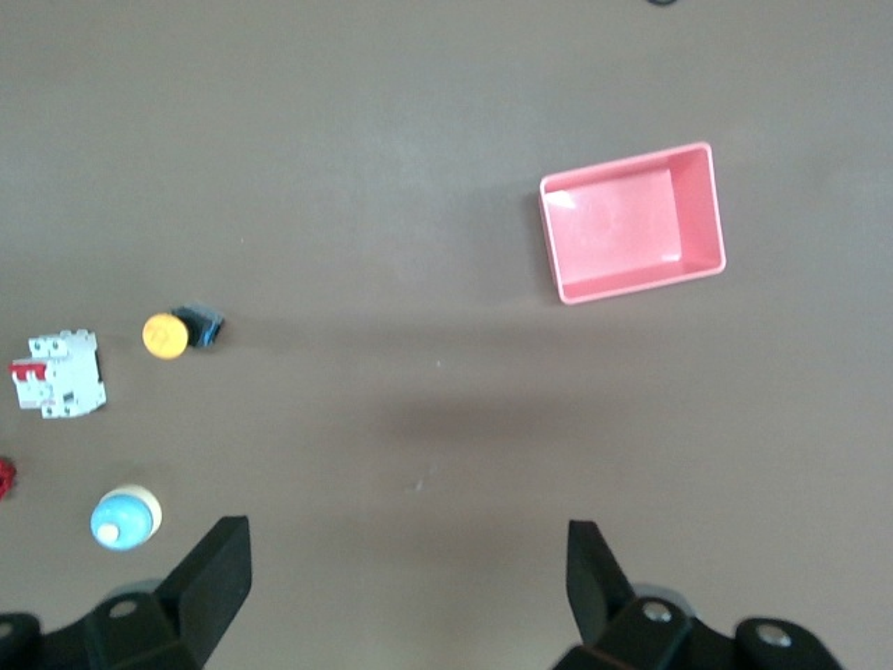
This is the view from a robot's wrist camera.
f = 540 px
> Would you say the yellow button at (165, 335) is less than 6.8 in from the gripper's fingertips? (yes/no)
No
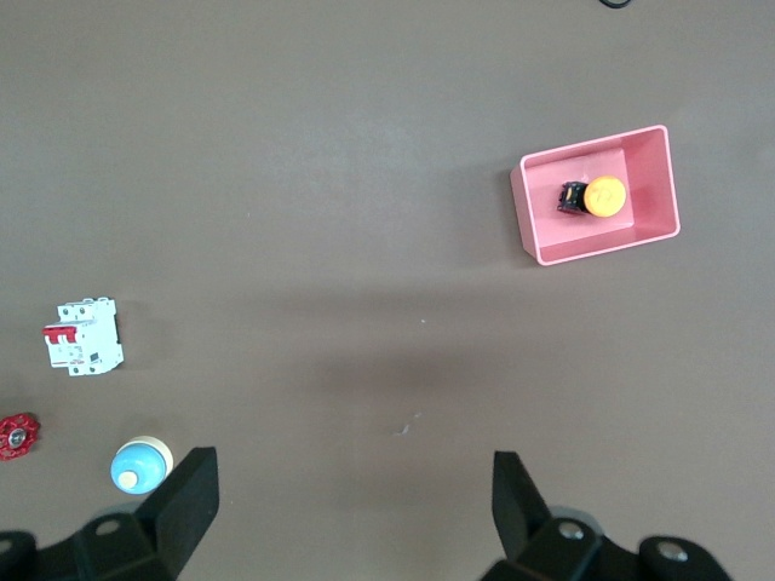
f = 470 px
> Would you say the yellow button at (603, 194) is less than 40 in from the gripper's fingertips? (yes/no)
Yes
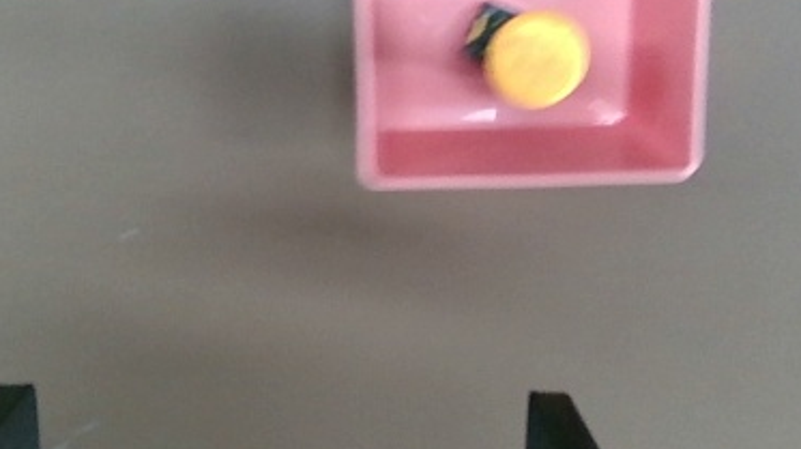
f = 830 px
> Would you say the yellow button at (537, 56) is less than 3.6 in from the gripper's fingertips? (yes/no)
No
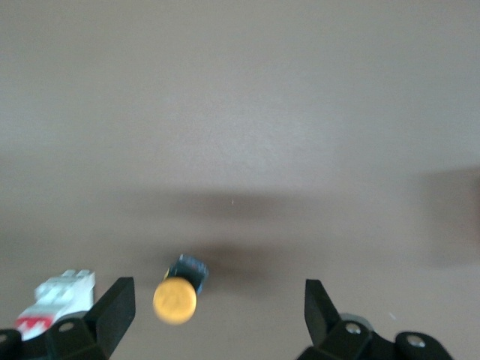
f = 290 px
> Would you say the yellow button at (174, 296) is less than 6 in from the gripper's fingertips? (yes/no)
Yes
